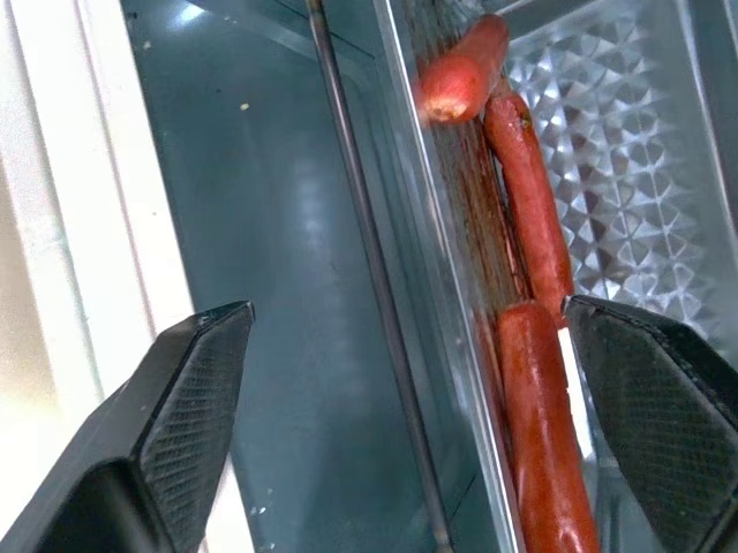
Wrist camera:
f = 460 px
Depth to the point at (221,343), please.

Approx. 8.2 cm.

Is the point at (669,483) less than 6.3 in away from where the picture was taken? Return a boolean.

True

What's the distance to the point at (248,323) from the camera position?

Approx. 10.2 cm.

